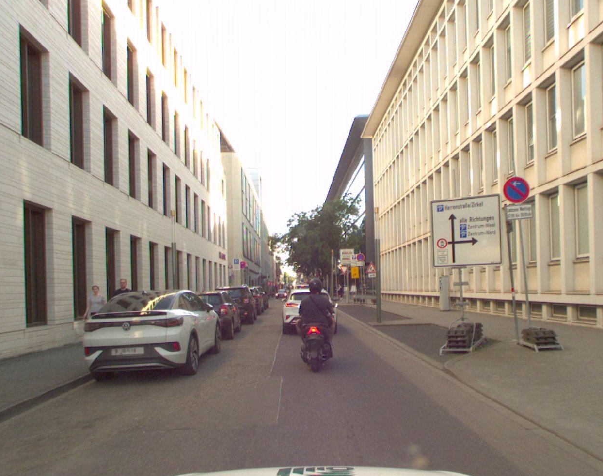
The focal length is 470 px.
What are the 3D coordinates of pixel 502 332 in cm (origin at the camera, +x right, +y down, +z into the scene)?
(538, 252, 1225)

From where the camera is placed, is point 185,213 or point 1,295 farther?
point 185,213

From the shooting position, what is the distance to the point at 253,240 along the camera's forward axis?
7383 centimetres

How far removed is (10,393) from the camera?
22.6 ft

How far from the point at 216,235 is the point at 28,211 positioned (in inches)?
1071

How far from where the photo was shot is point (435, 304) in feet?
82.6

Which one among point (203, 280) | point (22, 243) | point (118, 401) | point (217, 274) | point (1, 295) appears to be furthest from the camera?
point (217, 274)

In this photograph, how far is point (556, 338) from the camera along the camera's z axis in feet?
35.0

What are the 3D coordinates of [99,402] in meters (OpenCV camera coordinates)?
(-2.88, 2.32, 6.52)

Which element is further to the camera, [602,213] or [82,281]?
[82,281]

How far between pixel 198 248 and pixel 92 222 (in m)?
16.2

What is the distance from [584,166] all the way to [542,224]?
255cm

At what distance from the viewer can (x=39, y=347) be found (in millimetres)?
11495

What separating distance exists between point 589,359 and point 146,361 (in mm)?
7658

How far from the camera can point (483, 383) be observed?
7.08 meters

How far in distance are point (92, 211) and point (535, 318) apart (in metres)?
14.4

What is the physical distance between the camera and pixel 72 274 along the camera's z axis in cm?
1354

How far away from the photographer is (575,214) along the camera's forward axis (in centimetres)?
1292

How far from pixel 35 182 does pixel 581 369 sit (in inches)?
488

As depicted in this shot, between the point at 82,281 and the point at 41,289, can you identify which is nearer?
the point at 41,289

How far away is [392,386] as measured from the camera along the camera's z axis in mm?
7033

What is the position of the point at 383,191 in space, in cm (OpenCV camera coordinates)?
(681, -363, 3944)

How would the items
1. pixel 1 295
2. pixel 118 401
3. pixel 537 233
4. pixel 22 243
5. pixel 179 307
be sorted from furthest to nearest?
1. pixel 537 233
2. pixel 22 243
3. pixel 1 295
4. pixel 179 307
5. pixel 118 401
